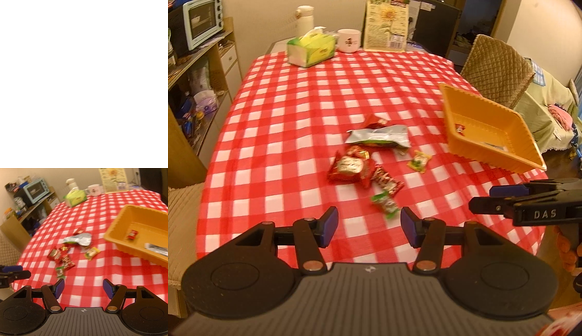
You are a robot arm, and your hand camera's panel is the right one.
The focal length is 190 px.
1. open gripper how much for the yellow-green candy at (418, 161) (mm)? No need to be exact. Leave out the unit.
28
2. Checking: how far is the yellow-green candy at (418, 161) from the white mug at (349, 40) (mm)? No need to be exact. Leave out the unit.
539
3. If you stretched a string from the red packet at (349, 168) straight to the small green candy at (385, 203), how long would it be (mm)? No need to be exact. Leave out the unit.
73
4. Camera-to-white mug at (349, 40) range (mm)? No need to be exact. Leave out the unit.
591
